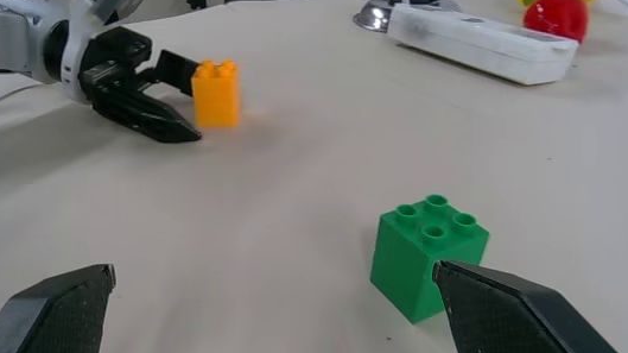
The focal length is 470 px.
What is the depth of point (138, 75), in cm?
37.8
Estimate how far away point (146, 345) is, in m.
0.199
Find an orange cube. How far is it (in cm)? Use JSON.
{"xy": [215, 83], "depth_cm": 34.6}
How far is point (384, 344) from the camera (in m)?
0.191
